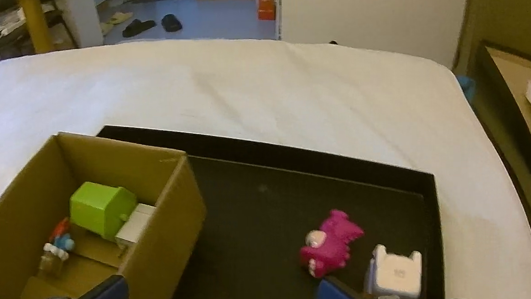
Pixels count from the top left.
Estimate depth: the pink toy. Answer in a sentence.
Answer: The pink toy lies at roughly 284 mm from the camera.
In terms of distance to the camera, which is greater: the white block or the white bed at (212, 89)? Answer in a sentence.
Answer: Seen from the camera, of the white block and the white bed the further one is the white bed.
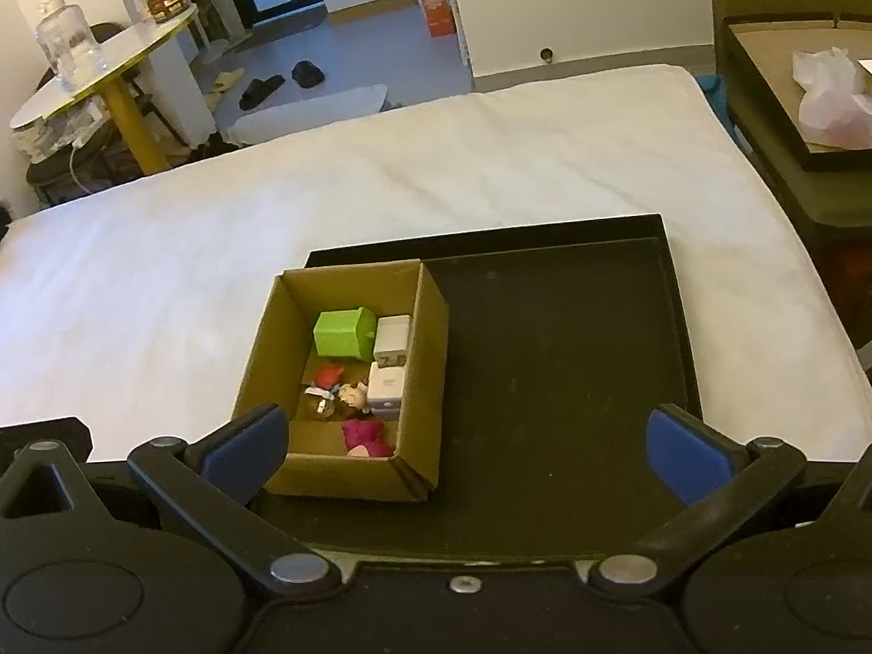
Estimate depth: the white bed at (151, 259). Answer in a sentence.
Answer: The white bed lies at roughly 802 mm from the camera.
